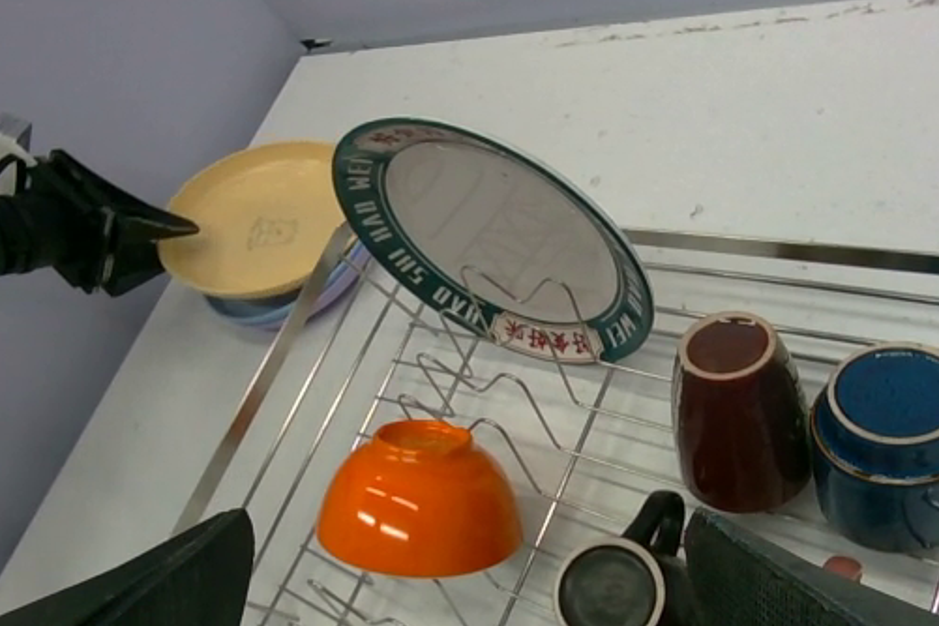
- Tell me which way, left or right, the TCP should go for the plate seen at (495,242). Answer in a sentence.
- In the photo, the plate seen at (495,242) is found to the right of the gripper.
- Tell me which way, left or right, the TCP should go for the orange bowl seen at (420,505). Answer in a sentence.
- In the photo, the orange bowl seen at (420,505) is found to the left of the gripper.
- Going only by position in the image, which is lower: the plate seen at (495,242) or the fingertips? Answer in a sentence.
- The fingertips are lower in the image.
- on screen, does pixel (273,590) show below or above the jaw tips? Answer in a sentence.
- In the image, pixel (273,590) is below the jaw tips.
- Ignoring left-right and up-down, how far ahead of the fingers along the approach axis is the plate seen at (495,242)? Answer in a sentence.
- Along the tool axis, the plate seen at (495,242) sits beyond the tool tip by 10.2 inches.
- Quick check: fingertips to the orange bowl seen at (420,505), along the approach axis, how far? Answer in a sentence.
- In the gripper's forward direction, the gap from the tips to the orange bowl seen at (420,505) measures 4.8 inches.
